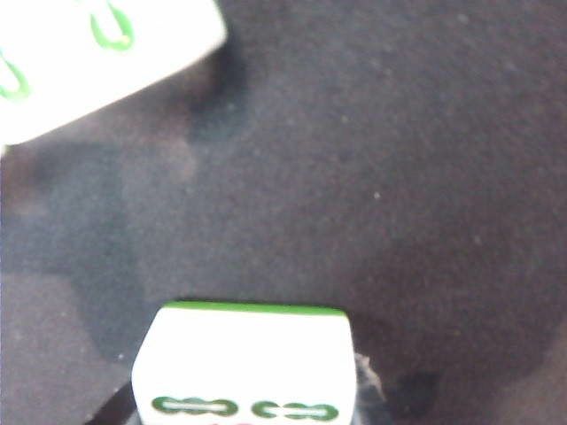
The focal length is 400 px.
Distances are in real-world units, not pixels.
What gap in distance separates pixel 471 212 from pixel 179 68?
2.43 inches

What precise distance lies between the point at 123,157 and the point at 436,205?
0.06 meters

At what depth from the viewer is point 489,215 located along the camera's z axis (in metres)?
0.08

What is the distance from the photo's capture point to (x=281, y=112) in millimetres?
73

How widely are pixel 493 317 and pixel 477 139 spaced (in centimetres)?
4.5

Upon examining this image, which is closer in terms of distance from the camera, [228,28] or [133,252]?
[228,28]

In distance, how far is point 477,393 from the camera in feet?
0.35

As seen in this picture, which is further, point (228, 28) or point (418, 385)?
point (418, 385)

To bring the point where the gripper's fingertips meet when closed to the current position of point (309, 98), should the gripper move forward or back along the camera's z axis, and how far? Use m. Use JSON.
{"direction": "back", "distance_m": 0.023}

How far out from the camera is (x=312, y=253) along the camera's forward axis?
88 millimetres

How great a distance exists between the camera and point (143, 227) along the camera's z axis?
0.09 meters

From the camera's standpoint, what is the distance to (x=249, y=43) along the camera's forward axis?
6.8 cm

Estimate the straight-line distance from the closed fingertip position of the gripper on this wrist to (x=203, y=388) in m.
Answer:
0.02

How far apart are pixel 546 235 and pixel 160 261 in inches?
3.25

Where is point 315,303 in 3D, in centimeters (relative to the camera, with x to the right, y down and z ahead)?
(0.6, 2.1, 9.5)

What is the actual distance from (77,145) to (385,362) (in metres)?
0.09

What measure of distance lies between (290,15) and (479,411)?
0.11 m

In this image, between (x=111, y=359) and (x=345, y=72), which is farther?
(x=111, y=359)

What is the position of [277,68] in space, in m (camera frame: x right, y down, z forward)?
(-0.002, -0.025, 0.069)

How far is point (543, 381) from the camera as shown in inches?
4.10

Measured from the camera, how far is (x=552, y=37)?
6.5 cm

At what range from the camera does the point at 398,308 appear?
0.310 feet

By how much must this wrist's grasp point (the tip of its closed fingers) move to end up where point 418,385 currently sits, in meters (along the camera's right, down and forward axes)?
(0.043, 0.008, 0.012)

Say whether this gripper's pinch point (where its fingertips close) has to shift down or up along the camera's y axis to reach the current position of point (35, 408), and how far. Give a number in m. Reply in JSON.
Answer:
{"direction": "down", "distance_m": 0.020}

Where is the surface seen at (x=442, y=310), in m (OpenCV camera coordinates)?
(0.035, 0.023, 0.094)
